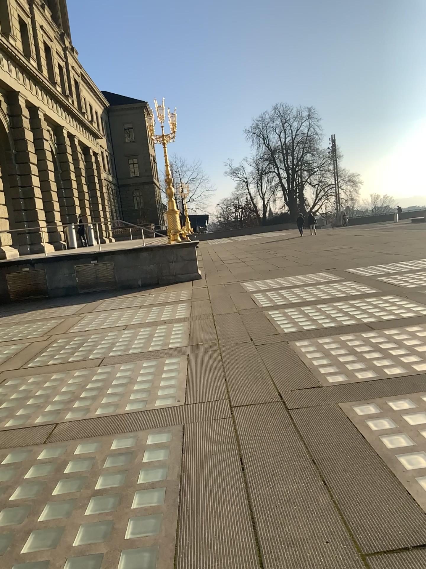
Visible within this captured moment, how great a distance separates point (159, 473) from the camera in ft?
9.92

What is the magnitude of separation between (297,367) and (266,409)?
1.02m

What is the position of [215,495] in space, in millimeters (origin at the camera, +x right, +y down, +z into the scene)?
(18, 1234, 2682)

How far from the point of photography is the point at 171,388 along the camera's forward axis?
4.53 m

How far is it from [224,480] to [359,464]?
0.81m

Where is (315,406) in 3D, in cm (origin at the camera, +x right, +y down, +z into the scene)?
(81, 101, 373)

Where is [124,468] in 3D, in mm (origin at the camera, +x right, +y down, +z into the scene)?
(-582, 1262, 3125)

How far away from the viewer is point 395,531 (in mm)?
2205

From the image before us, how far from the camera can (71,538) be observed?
8.09 ft

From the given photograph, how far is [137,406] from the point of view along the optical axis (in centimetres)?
420

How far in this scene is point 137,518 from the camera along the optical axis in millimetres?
2584

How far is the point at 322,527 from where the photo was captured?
7.60 ft

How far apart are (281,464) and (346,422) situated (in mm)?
705

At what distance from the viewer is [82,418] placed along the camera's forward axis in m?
4.02

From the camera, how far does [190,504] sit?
8.63 ft
